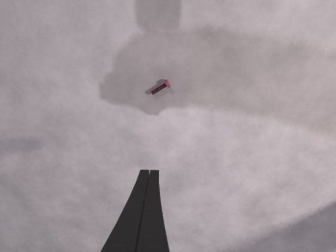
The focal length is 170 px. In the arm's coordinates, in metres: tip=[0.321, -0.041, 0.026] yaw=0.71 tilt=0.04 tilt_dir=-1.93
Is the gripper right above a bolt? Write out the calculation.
Bolt: pixel (161, 87)
Spot straight below the gripper: (160, 123)
Gap right in the image ≈ 0.002 m
Gap up in the image ≈ 0.054 m
Image right, in the arm's axes = (cos(yaw), sin(yaw)) = (cos(0.71), sin(0.71)) = (0.758, 0.652)
Image up, in the arm's axes = (-sin(yaw), cos(yaw)) = (-0.652, 0.758)
Move = gap right × image right + gap up × image up = 0.002 × (0.758, 0.652) + 0.054 × (-0.652, 0.758) = (-0.034, 0.042) m
Goal = tip + move = (0.321, -0.041) + (-0.034, 0.042) = (0.287, 0.001) m
Distance to move = √((-0.034)² + 0.042²) = 0.054 m
Lined up (within 0.02 m)? 0.054 ≥ 0.02, so no
